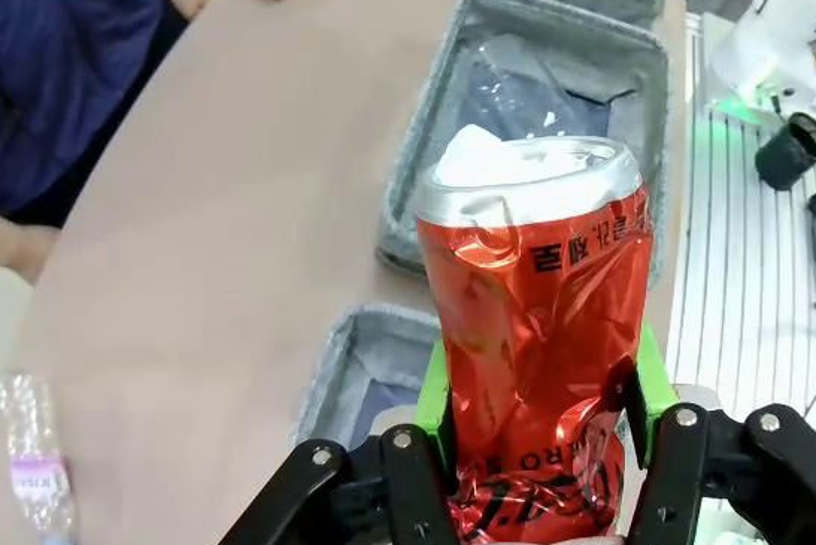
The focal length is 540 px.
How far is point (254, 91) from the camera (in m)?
0.527
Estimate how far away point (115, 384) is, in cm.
38.2
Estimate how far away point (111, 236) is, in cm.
43.8
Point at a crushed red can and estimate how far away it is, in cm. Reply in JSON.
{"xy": [536, 263], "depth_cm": 10.1}
